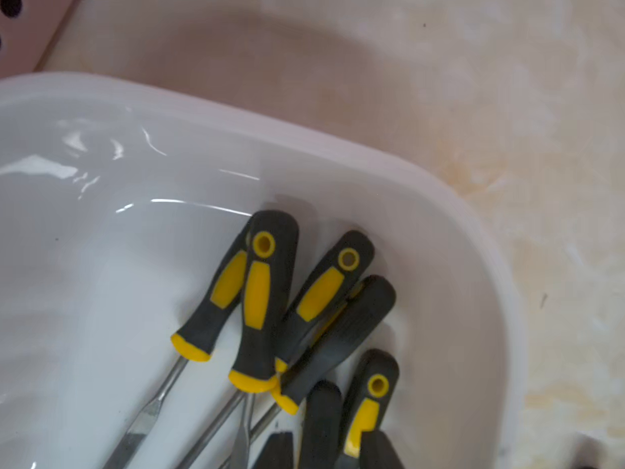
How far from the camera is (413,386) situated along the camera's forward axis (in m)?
0.15

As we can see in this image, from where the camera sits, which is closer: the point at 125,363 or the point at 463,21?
the point at 125,363

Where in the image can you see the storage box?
(501, 294)

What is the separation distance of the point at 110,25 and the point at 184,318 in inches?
4.74

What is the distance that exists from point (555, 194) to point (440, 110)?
6.6cm

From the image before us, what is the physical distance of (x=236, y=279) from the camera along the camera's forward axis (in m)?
0.13

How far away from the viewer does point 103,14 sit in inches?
6.02

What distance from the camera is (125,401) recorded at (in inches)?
5.50

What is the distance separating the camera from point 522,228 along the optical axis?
155 mm

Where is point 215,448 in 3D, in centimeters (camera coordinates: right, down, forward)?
(-4.1, 8.5, 14.1)

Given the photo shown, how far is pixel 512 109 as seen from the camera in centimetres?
15.9

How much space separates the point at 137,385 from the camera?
0.461 ft

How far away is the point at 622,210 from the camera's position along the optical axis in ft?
0.52

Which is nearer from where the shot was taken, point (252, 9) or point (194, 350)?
point (194, 350)

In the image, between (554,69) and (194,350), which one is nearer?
(194,350)

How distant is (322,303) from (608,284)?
0.14 metres

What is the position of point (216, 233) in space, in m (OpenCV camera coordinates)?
(-0.040, 0.000, 0.146)
